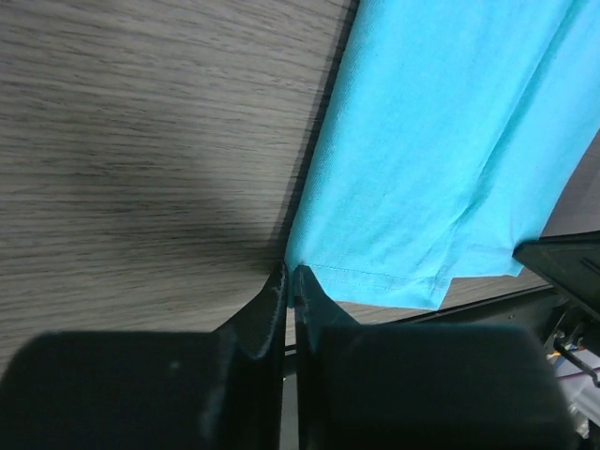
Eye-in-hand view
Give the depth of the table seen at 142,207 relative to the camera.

approximately 11.0cm

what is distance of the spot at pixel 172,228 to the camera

approximately 11.8cm

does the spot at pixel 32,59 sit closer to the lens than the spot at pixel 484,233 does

yes

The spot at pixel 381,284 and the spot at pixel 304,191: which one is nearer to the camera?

the spot at pixel 304,191

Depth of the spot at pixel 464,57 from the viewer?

approximately 14.2cm

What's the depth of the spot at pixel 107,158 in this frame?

approximately 9.9cm

